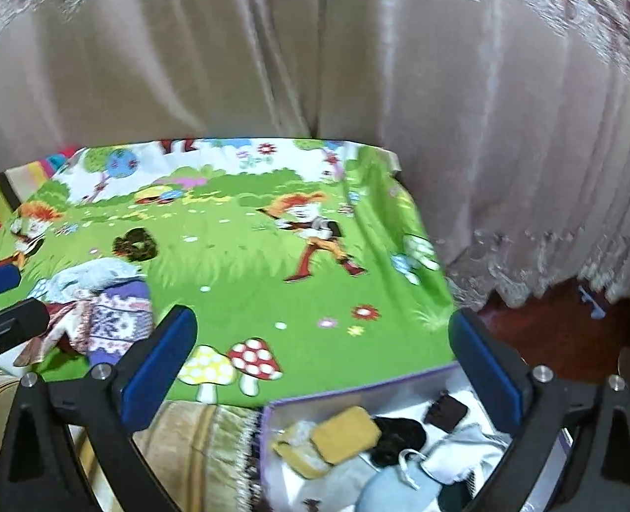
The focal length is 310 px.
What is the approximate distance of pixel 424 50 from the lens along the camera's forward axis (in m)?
0.513

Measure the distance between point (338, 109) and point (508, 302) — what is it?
0.992m

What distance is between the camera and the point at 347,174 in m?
0.628

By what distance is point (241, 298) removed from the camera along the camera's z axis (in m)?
0.394

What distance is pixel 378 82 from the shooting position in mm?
598

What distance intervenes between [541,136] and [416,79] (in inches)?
15.31

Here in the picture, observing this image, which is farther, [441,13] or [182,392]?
[441,13]

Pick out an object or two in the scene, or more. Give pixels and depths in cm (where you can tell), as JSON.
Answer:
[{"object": "pale blue rounded cloth", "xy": [394, 499]}, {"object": "yellow square sponge", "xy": [343, 435], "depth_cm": 29.4}, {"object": "box", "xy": [417, 376], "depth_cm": 30.8}]

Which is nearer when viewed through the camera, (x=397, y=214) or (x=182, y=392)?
(x=182, y=392)

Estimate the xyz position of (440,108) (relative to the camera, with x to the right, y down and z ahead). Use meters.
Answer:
(0.289, -0.331, 0.596)

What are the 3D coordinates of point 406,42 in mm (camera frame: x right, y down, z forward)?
(195, -449, 512)

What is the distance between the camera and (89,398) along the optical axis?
5.9 centimetres

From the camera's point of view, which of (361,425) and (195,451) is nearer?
(195,451)

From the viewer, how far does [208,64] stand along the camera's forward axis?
54.3 cm

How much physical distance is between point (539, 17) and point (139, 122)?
1031mm

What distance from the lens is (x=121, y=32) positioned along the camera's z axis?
1.390 ft

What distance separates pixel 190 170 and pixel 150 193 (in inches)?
4.89

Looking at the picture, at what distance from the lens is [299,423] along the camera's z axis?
0.314 metres
